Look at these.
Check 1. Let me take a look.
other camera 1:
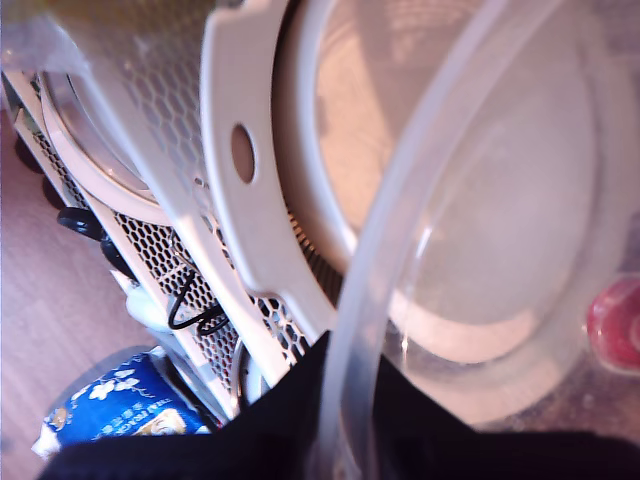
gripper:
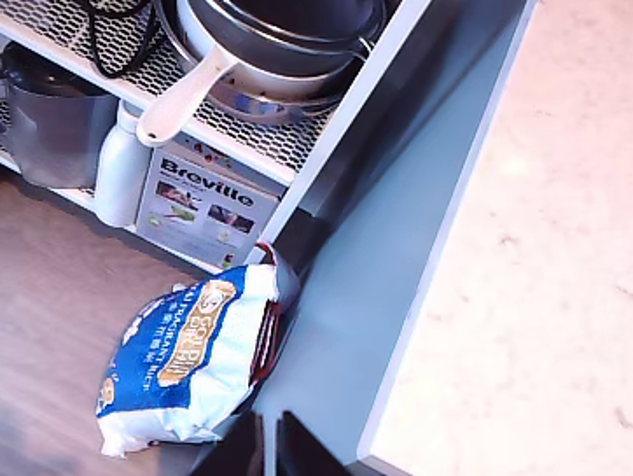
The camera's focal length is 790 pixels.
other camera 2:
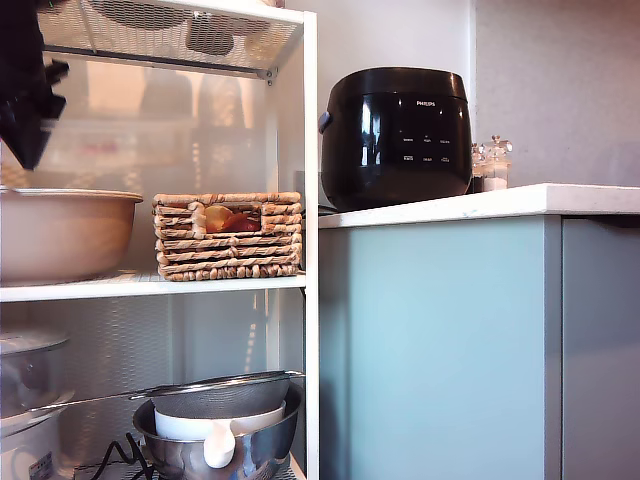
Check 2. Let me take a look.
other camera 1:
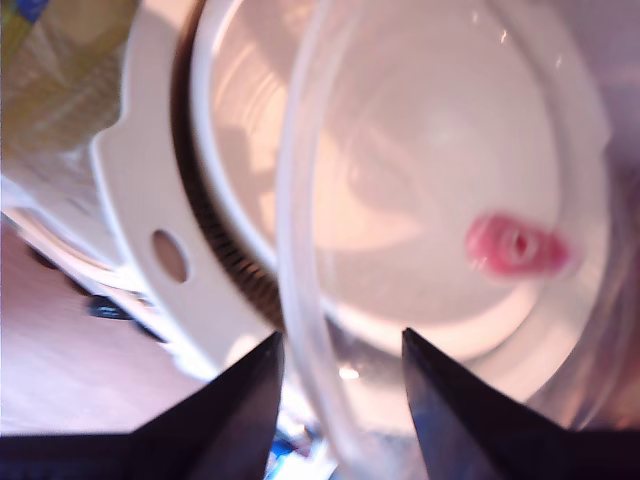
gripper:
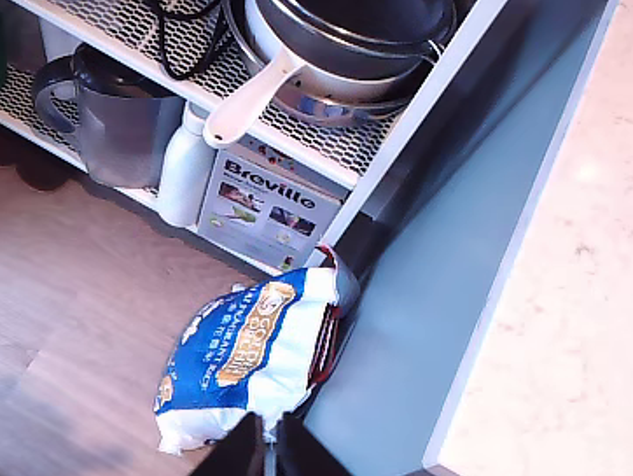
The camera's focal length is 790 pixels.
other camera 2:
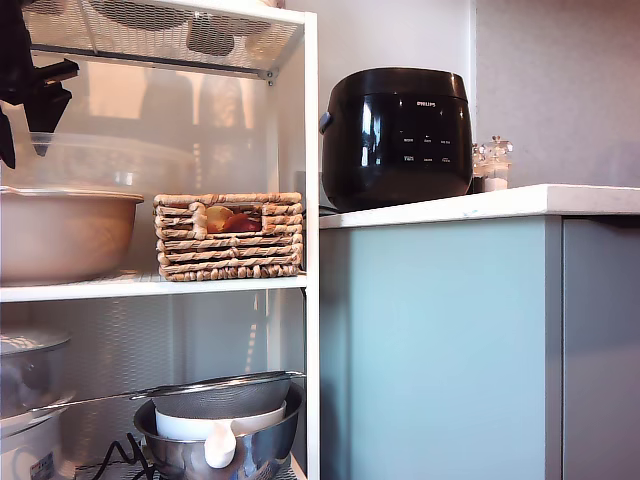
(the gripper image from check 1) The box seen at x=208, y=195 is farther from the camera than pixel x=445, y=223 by 23.6 inches.
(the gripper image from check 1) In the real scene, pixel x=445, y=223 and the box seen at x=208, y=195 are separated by 25.0 inches, point to point.
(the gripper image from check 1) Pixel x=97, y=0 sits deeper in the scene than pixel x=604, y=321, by 19.7 inches.
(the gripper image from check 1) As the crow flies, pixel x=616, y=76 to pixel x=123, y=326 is 36.4 inches.
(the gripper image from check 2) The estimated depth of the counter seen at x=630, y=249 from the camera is 16.3 inches.
